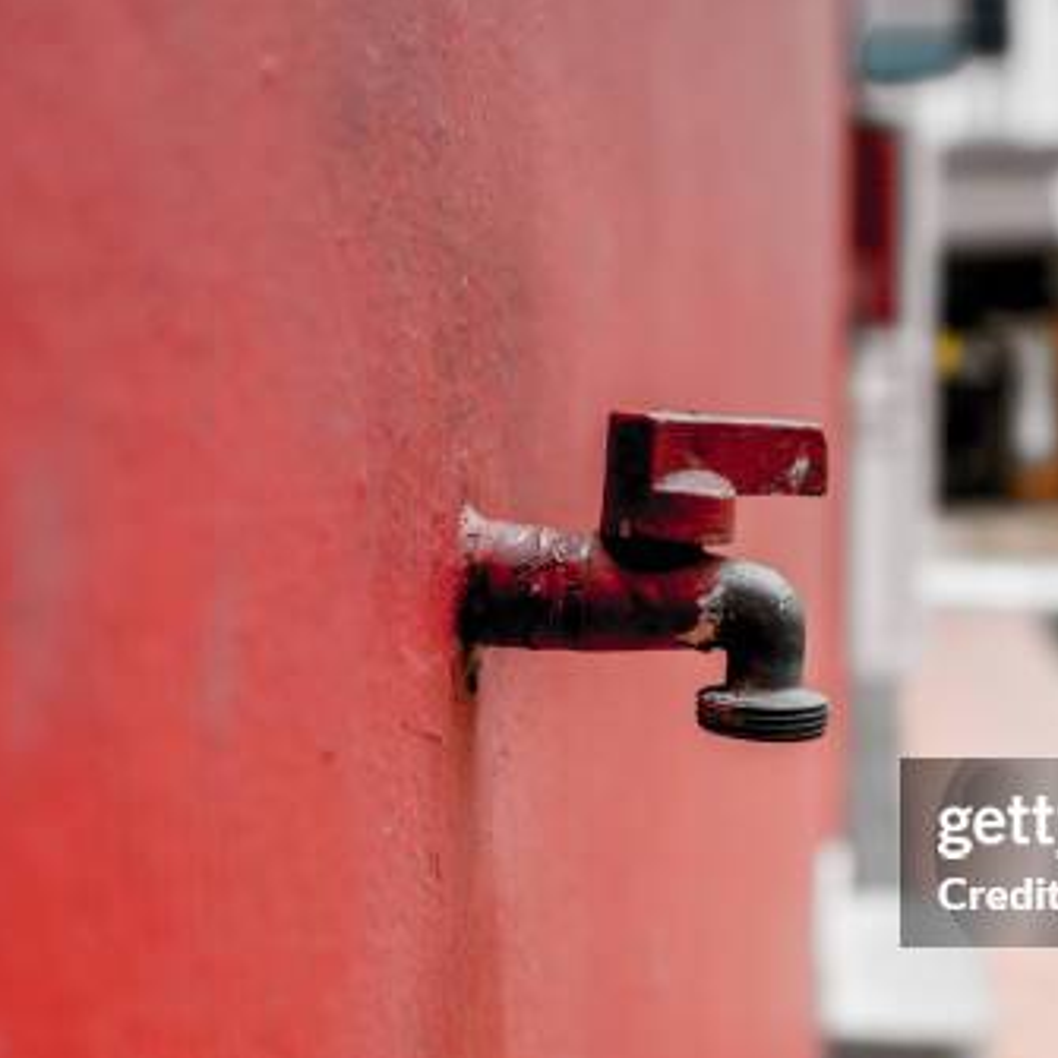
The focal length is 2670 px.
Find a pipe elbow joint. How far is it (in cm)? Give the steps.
Location: (759, 658)
Edges: (743, 560), (772, 740)
Span in the image = √((772 − 743)² + (740 − 560)²) = 182 px
Physical span ≈ 4.5 cm
Depth = focal length × physical span / span in the image = 2670 × 4.5 / 182 = 66.0 cm
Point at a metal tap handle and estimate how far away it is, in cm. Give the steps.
Location: (702, 472)
Edges: (607, 487), (825, 450)
Span in the image = √((825 − 607)² + (487 − 450)²) = 221 px
Physical span ≈ 5.2 cm
Depth = focal length × physical span / span in the image = 2670 × 5.2 / 221 = 62.8 cm
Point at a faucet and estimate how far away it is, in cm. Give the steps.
Location: (664, 566)
Edges: (465, 551), (791, 585)
Span in the image = √((791 − 465)² + (585 − 551)²) = 328 px
Physical span ≈ 7.7 cm
Depth = focal length × physical span / span in the image = 2670 × 7.7 / 328 = 62.7 cm
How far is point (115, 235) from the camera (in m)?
0.435
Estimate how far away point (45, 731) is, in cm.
42.1
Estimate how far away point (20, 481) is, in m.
0.414
